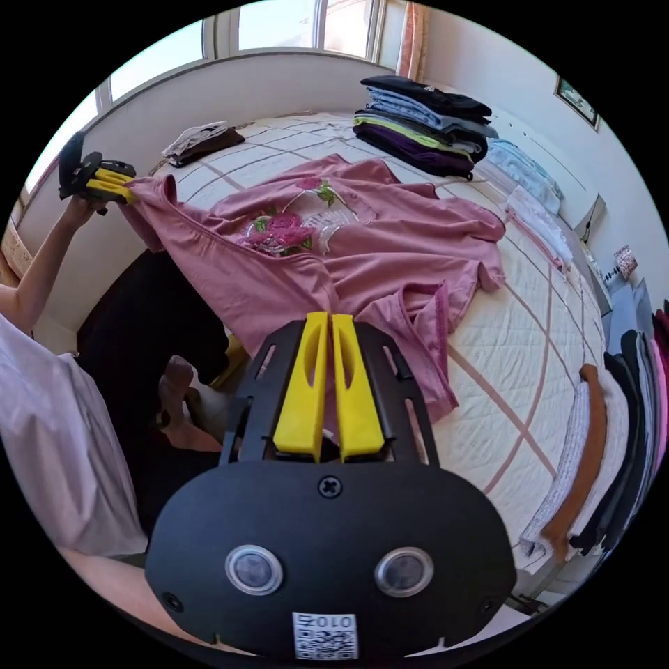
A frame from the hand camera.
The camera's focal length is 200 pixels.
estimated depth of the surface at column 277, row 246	22 cm.
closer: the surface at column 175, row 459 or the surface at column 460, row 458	The surface at column 460, row 458.
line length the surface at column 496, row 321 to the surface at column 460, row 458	19 cm.
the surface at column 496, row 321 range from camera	22 cm.
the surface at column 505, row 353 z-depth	21 cm.
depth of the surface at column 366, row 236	23 cm.
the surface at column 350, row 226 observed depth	23 cm.
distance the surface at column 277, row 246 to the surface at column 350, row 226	10 cm.
